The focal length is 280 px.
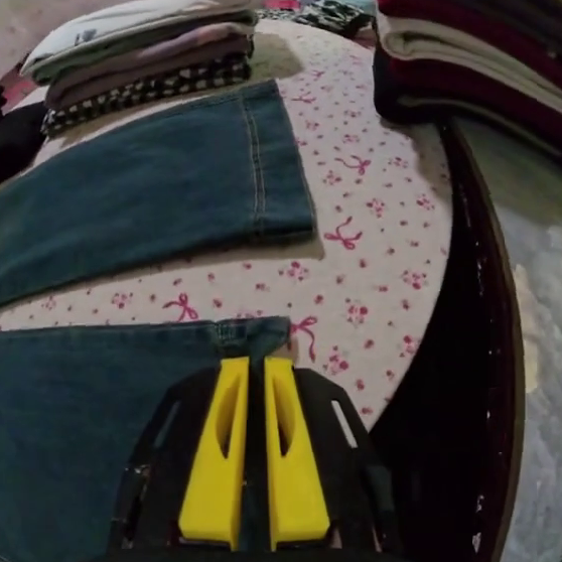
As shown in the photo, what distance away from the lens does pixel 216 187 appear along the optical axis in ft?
0.878

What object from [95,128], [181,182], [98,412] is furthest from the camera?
[95,128]

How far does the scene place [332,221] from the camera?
0.254 metres

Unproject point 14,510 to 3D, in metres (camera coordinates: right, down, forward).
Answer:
(-0.263, 0.202, 0.128)

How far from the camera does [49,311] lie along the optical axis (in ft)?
0.758

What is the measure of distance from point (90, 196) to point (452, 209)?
39.1 cm

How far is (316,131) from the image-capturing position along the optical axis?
0.319m

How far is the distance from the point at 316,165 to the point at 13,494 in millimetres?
456

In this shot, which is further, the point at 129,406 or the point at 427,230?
the point at 427,230

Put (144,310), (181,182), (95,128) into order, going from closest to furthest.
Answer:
(144,310)
(181,182)
(95,128)

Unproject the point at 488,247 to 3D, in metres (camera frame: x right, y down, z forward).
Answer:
(0.188, -0.042, 0.225)

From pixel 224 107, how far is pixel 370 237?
25.2 centimetres

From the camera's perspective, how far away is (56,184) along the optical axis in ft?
1.021

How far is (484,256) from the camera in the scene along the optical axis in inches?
9.11

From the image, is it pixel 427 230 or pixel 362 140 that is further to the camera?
pixel 362 140

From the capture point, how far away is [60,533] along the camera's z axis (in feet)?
0.411

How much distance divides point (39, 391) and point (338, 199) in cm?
33.2

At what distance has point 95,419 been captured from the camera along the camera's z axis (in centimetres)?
17.5

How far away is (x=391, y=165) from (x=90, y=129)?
0.463 m

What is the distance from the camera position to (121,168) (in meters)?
0.301

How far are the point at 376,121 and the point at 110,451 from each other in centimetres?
44.8

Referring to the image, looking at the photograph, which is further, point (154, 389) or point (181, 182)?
point (181, 182)

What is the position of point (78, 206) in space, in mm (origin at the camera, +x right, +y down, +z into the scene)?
(-231, -102, 281)
